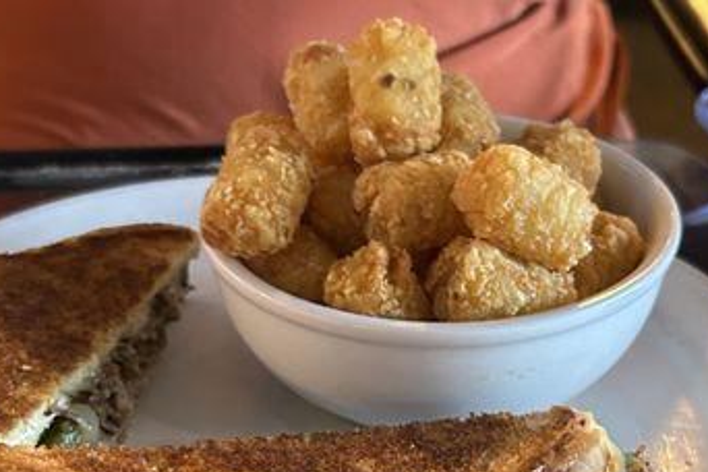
estimated width of the bowl of tater tots at (429, 239) ... 112 mm
Distance (the bowl of tater tots at (429, 239), the white ceramic bowl at (458, 350)) ... 33 mm
the white ceramic bowl at (458, 350) physical width ... 99 mm
sensor-to-white ceramic bowl at (458, 350) distance ... 475 mm
